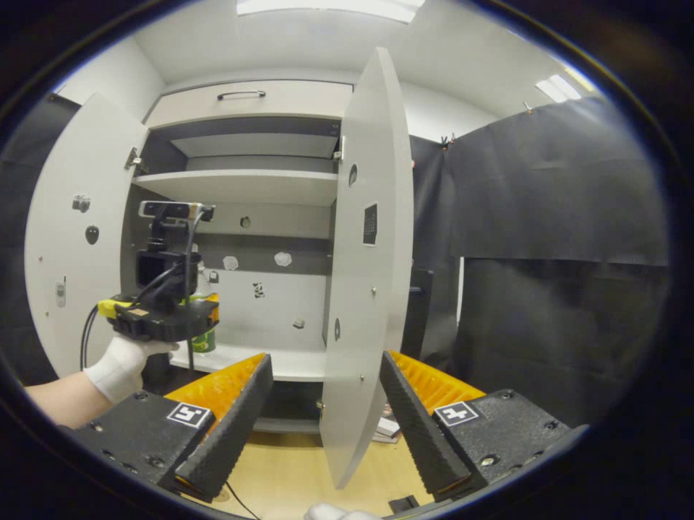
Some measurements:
Who's closer to the camera, the surface at (235, 299) or the surface at (387, 96)?
A. the surface at (387, 96) B. the surface at (235, 299)
A. the surface at (387, 96)
Who's closer to the camera, the surface at (246, 321) or the surface at (449, 122)?
A. the surface at (449, 122) B. the surface at (246, 321)
B. the surface at (246, 321)
Who's closer to the camera, the surface at (306, 198) or the surface at (363, 260)?
A. the surface at (306, 198) B. the surface at (363, 260)
B. the surface at (363, 260)
For this image, determine the depth of the surface at (402, 227).
A. 324 millimeters B. 161 millimeters
B. 161 millimeters
How long would a straight line from the surface at (363, 260) to the surface at (306, 198) be?
A. 402 millimeters B. 716 millimeters
A. 402 millimeters
Could you tell me how far apart the surface at (402, 227) and the surface at (449, 122) really are?
A. 1438 millimeters B. 829 millimeters C. 479 millimeters
A. 1438 millimeters
